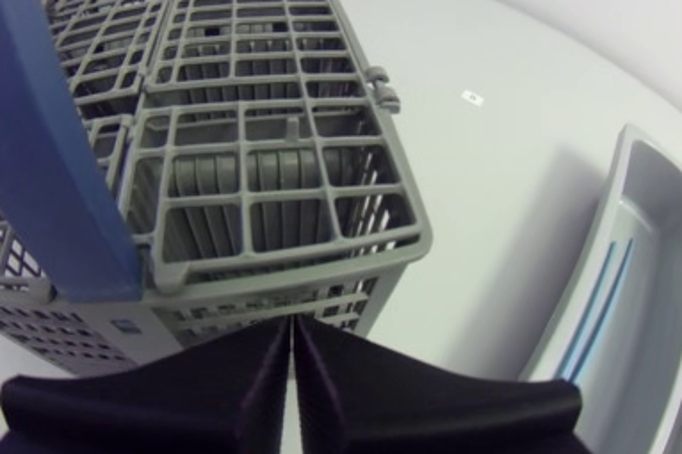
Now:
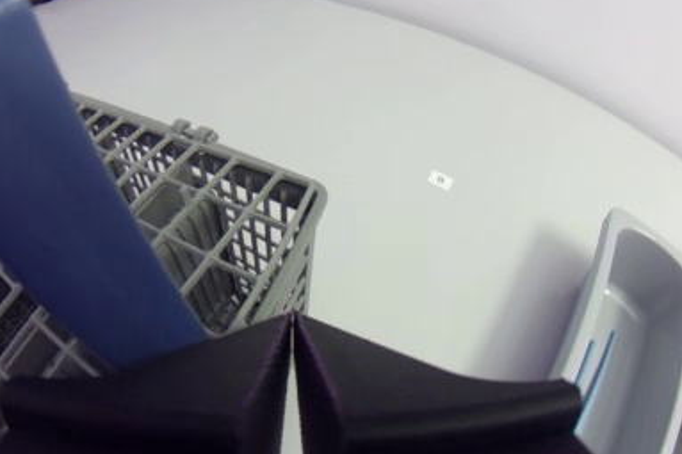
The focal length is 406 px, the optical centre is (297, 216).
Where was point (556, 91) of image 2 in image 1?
[572, 46]
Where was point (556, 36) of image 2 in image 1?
out of view
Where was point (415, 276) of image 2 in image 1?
[454, 169]
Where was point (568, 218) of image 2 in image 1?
[584, 141]
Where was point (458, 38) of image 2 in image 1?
out of view
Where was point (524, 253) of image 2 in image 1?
[548, 163]
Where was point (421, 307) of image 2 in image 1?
[460, 193]
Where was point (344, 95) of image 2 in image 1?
[382, 27]
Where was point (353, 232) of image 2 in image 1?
[397, 129]
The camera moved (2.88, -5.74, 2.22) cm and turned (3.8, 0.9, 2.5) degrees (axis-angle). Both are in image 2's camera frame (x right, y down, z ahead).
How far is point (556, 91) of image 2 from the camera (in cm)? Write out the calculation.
Same point in image 1: (572, 46)
Lens distortion: too large to triangulate
Depth ≈ 39.5 cm
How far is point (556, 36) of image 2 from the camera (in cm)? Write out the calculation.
Same point in image 1: out of view, so can't triangulate
Depth ≈ 38.2 cm
